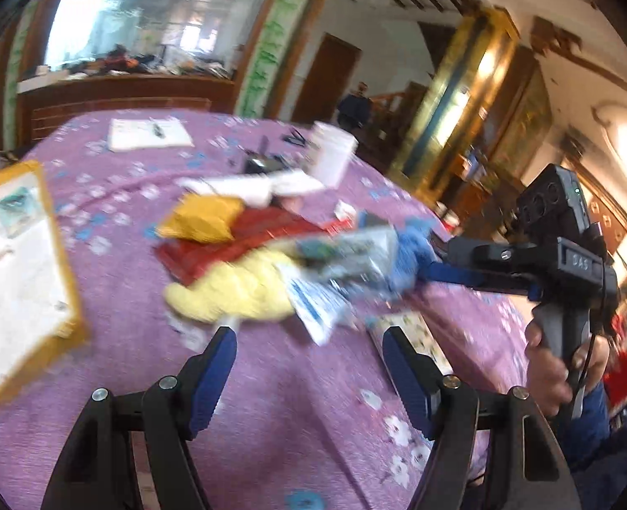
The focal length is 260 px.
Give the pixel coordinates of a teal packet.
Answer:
(13,205)

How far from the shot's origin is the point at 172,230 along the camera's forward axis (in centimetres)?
19.6

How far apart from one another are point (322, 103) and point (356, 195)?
4823mm

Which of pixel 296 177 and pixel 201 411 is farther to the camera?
pixel 296 177

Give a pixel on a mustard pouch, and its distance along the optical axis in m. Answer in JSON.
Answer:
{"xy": [205, 219], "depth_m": 0.201}

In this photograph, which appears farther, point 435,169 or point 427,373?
point 435,169

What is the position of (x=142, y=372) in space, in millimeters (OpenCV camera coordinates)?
(-114, 78, 129)

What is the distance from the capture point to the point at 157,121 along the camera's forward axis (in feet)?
1.537

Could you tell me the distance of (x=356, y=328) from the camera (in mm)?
228

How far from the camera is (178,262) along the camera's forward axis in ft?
0.649

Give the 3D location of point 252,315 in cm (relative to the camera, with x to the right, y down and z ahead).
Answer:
(-4.0, 3.9, 16.2)

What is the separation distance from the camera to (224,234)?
209 mm

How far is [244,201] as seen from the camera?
0.902ft

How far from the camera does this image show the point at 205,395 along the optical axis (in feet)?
0.234

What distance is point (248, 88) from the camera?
3.918 feet

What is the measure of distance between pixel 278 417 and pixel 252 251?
135 millimetres

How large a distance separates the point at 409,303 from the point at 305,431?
0.194m

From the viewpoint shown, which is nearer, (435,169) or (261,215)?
(261,215)

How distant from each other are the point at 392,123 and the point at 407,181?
1.809 meters
